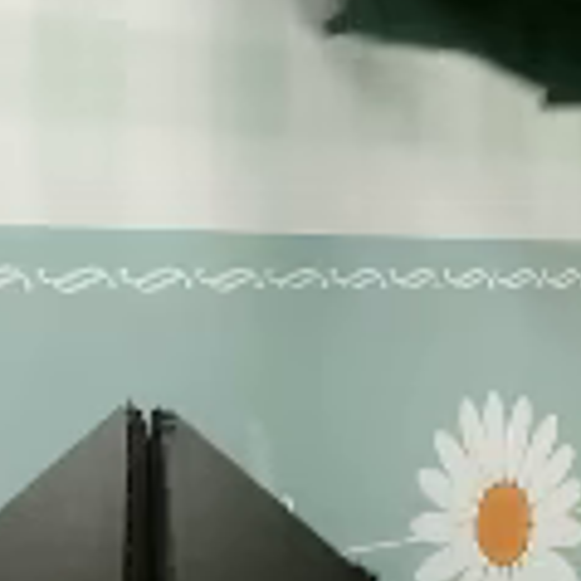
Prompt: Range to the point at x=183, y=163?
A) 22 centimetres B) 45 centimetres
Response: B)

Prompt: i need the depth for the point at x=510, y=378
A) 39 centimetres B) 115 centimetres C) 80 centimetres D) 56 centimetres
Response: D)

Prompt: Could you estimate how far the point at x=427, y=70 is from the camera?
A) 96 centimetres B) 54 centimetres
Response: B)

